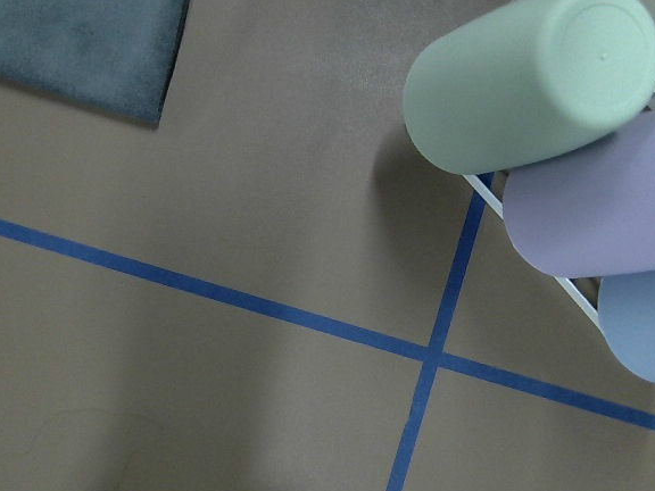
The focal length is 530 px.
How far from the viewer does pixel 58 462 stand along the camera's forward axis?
0.327 metres

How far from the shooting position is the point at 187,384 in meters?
0.333

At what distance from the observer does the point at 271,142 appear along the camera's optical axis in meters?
0.344

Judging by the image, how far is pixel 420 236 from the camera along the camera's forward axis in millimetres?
344

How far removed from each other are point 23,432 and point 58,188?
6.13 inches

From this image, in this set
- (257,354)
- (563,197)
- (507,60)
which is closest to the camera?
(507,60)

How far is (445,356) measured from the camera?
340 millimetres

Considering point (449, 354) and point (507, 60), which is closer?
point (507, 60)

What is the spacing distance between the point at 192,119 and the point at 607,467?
1.156 ft

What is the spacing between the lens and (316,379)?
336 millimetres

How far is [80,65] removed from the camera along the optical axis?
336mm

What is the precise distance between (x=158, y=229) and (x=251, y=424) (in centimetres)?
13.8

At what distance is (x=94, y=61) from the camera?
33.6cm

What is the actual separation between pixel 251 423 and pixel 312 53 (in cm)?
24.3

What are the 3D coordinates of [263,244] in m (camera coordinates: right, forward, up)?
(-0.042, 0.339, 0.000)

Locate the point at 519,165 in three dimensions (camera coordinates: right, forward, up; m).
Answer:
(0.093, 0.257, 0.039)

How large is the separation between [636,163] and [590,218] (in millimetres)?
31

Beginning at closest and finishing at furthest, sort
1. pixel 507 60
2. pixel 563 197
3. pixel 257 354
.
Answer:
pixel 507 60, pixel 563 197, pixel 257 354

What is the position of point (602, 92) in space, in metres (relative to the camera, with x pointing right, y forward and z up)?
(0.104, 0.201, 0.058)

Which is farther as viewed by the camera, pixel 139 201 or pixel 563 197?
pixel 139 201

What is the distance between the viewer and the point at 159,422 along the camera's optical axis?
1.084 ft

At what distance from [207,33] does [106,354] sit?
0.218 m

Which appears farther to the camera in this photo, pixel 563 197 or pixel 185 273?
pixel 185 273
